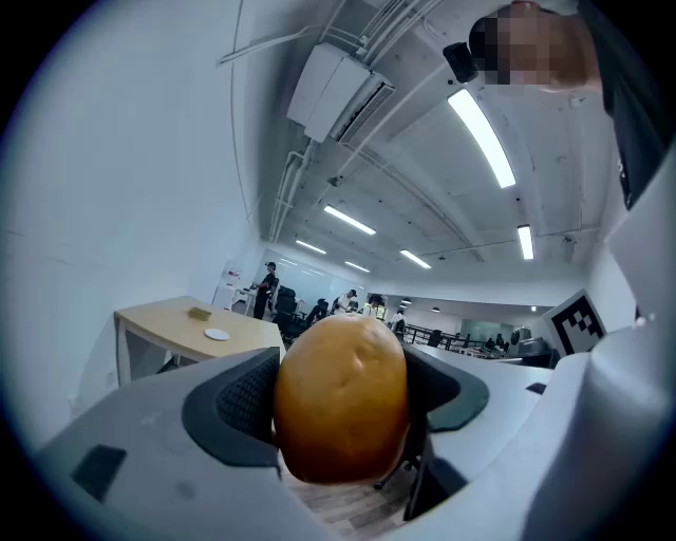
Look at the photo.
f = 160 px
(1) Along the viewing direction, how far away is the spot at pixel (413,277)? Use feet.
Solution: Maybe 17.3 feet.
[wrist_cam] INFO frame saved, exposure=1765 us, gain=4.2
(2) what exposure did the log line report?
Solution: The log reported an exposure of 1765 us.
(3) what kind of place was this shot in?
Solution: a large indoor office or lab space
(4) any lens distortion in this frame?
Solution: yes, strong fisheye with dark corners
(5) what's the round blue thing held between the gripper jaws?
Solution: The thing between the jaws is orange-brown, not blue.
